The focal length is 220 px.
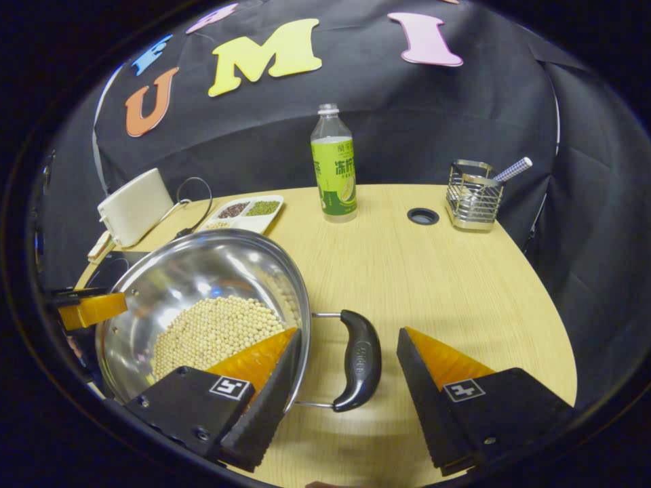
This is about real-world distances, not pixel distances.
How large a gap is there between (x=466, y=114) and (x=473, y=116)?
0.02 m

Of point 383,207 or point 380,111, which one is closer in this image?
point 383,207

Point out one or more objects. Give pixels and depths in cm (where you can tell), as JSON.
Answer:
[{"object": "pot", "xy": [200, 264], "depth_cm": 24.9}, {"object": "wire cutlery basket", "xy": [475, 196]}]

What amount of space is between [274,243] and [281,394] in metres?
0.15

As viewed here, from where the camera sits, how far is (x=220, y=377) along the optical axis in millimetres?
70

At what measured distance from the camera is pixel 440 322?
0.598 feet

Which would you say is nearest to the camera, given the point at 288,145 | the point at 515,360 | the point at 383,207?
the point at 515,360

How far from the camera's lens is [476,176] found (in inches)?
9.66

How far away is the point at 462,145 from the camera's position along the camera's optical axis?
1.574 ft

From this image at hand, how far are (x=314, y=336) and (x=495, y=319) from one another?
192 mm

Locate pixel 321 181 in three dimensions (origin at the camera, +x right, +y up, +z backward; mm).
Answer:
(-7, 110, -326)

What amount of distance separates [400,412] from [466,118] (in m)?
0.72

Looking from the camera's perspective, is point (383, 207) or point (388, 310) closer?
point (388, 310)

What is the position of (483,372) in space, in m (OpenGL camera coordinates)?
(0.072, -0.070, -0.065)

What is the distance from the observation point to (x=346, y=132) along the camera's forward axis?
0.28 metres

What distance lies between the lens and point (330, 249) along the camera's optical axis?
30.9 centimetres

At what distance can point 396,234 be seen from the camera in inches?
12.35

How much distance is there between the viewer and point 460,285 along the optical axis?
214mm
